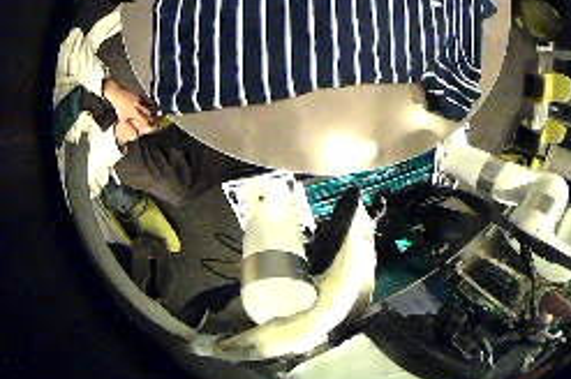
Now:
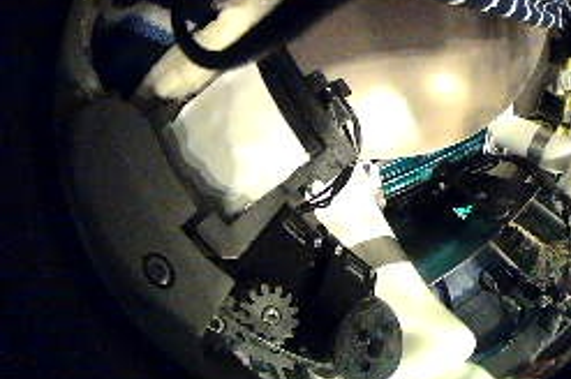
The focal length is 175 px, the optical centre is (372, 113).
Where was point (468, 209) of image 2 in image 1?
[409, 241]
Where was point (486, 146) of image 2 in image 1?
[435, 177]
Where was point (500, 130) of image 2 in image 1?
[450, 159]
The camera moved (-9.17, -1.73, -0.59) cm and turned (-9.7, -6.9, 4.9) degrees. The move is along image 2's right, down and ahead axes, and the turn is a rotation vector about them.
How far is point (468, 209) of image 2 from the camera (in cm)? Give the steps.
Match in image 1: (409, 241)
Lens distortion: too large to triangulate
Depth ≈ 36.1 cm
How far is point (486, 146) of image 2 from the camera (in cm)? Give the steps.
Match in image 1: (435, 177)
Lens distortion: too large to triangulate
Depth ≈ 44.8 cm
